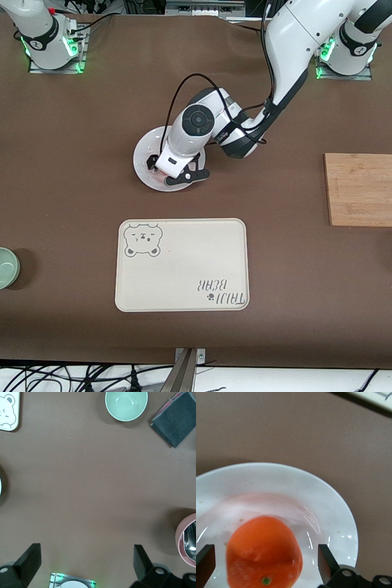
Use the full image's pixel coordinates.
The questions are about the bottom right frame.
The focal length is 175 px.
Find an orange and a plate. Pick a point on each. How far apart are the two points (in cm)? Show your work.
Orange: pixel (265, 552), depth ~ 14.6 cm
Plate: pixel (267, 480), depth ~ 16.4 cm
Difference in the image plane ~ 6.1 cm
Depth difference = 16.4 - 14.6 = 1.8 cm
Straight-line distance = sqrt(difference in the image plane**2 + depth difference**2) = sqrt(6.1**2 + 1.8**2) = 6.4 cm
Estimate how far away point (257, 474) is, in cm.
15.8
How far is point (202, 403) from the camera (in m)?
0.157
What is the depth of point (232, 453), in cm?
17.5
